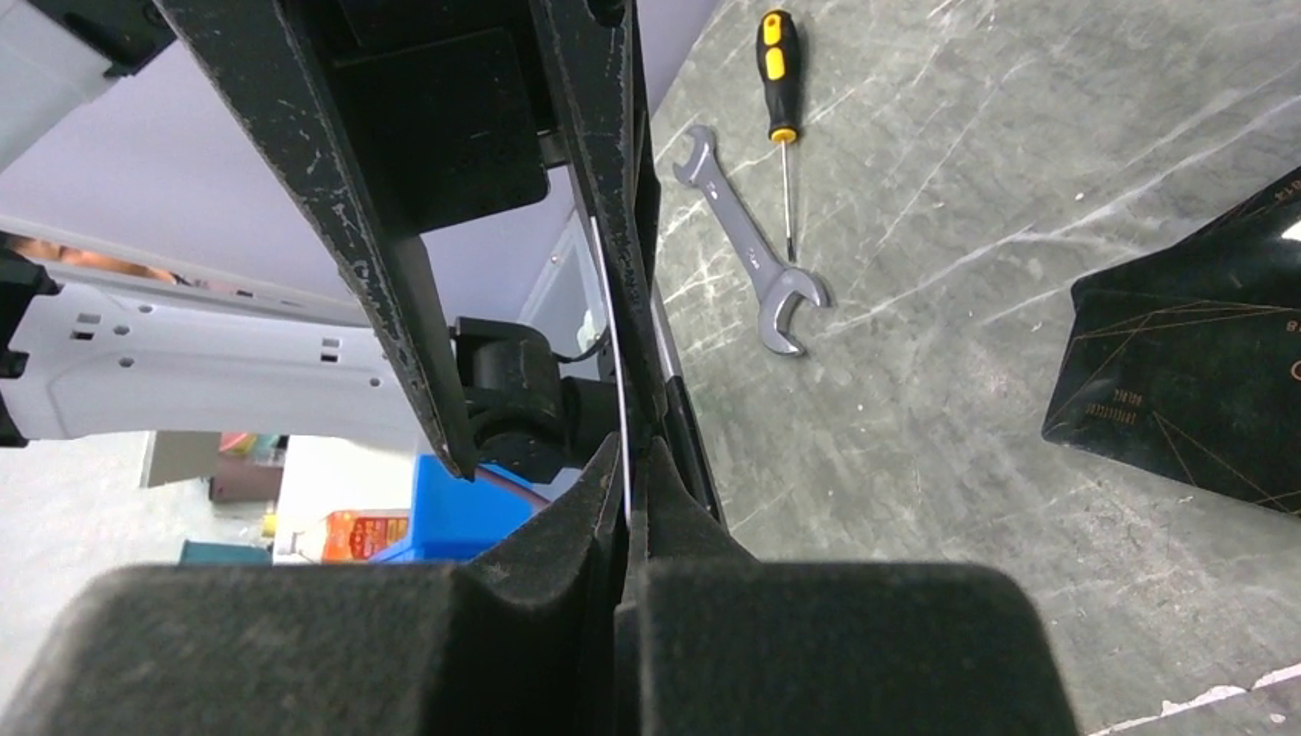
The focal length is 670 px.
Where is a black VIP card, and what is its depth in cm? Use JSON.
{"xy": [1177, 394], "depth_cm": 19.9}
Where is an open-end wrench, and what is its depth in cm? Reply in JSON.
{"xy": [783, 282], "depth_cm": 37.1}
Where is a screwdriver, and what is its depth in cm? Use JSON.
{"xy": [778, 52], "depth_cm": 39.2}
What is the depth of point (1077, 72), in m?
0.25
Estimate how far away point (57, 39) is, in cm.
19.0
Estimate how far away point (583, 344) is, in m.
0.60
